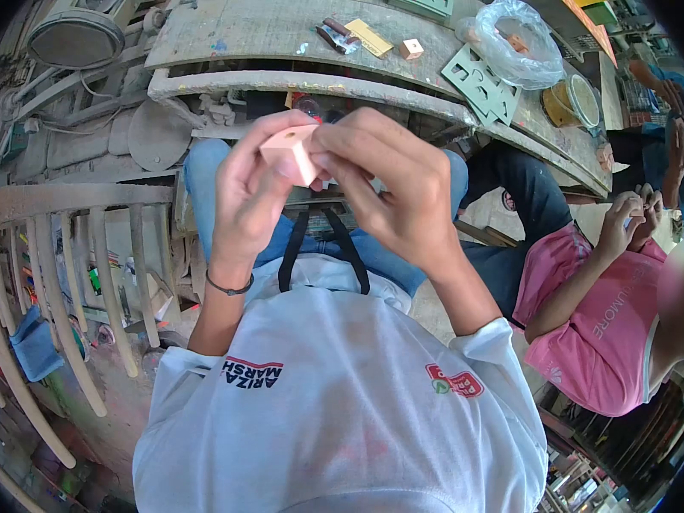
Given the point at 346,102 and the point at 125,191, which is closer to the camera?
the point at 125,191

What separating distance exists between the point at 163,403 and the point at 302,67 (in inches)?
30.54

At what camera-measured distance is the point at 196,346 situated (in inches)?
10.70

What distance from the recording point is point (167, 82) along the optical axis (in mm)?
351

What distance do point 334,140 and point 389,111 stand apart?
0.691m

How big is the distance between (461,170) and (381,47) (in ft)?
0.933

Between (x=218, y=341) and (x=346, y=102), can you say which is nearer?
(x=218, y=341)

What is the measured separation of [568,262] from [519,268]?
159 mm

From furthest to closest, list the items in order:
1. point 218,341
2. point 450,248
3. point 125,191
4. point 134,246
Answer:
point 134,246 > point 125,191 > point 218,341 > point 450,248

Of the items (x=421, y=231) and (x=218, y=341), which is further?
(x=218, y=341)

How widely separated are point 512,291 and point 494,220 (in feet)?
2.319

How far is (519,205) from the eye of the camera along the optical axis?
61.4 centimetres

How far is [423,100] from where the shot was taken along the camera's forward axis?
0.420m

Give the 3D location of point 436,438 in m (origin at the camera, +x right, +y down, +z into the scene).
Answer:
(0.071, 0.133, 0.151)

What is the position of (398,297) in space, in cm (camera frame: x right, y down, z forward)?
(9.9, 7.2, 45.3)

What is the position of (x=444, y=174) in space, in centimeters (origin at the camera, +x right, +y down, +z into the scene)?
(5.9, -4.7, 13.8)

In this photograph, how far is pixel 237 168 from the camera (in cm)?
16.6

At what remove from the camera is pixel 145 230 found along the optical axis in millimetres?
585

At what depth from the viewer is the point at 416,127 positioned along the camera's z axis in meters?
0.709

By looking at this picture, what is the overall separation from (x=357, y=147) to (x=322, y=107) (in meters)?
0.644

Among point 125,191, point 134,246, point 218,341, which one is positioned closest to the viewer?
point 218,341

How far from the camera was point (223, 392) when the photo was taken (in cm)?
18.3

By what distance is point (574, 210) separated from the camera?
124.6 cm
